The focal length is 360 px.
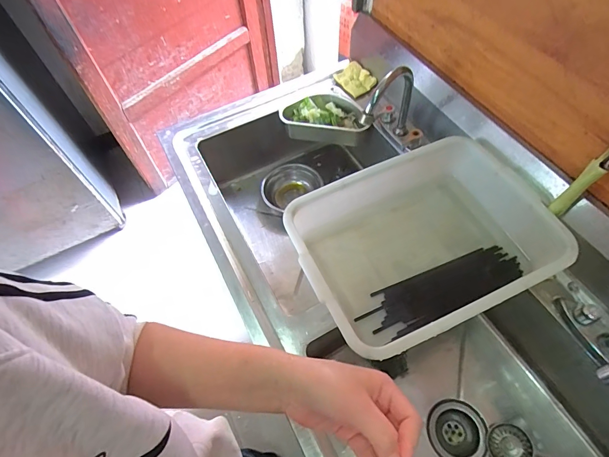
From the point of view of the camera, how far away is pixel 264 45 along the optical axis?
5.328 feet

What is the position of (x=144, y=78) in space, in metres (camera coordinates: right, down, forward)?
(-0.582, -0.546, 1.305)

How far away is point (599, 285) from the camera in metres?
0.59

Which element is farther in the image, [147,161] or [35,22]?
[147,161]

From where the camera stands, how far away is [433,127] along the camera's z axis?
83.5cm

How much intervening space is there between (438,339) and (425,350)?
0.04m

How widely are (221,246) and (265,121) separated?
13.66 inches

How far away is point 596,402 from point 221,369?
681mm

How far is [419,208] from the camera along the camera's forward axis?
0.72 meters

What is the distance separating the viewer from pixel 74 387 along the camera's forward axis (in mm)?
209

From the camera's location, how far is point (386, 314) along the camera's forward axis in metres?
0.61

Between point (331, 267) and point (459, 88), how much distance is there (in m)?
0.45

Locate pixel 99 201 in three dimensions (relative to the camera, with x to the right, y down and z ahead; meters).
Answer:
(-0.740, -0.098, 1.294)

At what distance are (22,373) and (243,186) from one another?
32.88 inches

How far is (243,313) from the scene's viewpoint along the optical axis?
0.64 meters

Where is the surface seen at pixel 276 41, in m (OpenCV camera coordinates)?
(-0.130, -0.855, 1.644)

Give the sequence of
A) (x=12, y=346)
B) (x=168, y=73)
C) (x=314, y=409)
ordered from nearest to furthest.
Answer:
1. (x=12, y=346)
2. (x=314, y=409)
3. (x=168, y=73)

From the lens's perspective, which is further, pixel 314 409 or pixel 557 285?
pixel 557 285

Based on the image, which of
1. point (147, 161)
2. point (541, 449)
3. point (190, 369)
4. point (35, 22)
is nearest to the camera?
point (190, 369)

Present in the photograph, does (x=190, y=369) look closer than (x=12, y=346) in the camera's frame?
No

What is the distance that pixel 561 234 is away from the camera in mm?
564

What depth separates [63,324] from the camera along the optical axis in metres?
0.27

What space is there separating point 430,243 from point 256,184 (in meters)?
0.52
